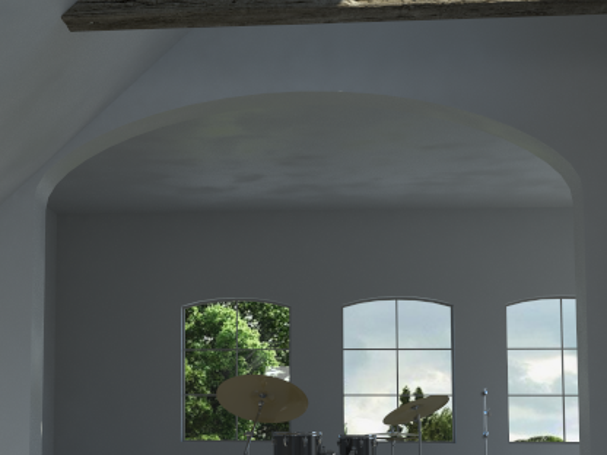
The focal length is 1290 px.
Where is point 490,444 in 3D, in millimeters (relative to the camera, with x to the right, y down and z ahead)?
(1572, 1828, 11012)

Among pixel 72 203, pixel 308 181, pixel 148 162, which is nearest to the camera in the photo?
pixel 148 162

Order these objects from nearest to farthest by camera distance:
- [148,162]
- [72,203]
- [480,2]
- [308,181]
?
[480,2], [148,162], [308,181], [72,203]

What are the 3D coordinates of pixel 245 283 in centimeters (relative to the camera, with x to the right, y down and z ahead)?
(-50, 49, 1128)

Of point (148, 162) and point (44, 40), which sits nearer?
point (44, 40)

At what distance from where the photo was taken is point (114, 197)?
10641 mm

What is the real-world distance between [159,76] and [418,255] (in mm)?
5391

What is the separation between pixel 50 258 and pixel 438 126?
13.8ft

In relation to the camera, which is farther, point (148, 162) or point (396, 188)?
point (396, 188)

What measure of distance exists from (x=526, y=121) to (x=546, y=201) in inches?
198

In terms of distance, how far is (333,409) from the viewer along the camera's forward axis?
11.1 meters

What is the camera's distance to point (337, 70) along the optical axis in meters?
6.23

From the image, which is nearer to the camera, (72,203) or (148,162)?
(148,162)

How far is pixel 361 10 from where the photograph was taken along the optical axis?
16.5 feet

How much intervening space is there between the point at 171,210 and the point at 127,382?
155 cm

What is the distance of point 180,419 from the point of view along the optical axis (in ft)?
36.4

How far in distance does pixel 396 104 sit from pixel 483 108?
0.43 metres

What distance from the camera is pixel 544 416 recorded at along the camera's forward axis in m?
11.1

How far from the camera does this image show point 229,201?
1090 centimetres

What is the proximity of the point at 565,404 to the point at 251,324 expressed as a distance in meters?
2.75

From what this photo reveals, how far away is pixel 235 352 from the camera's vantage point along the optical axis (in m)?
11.3

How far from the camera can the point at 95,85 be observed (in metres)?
5.88

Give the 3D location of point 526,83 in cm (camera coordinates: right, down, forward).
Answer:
(103, -66, 620)
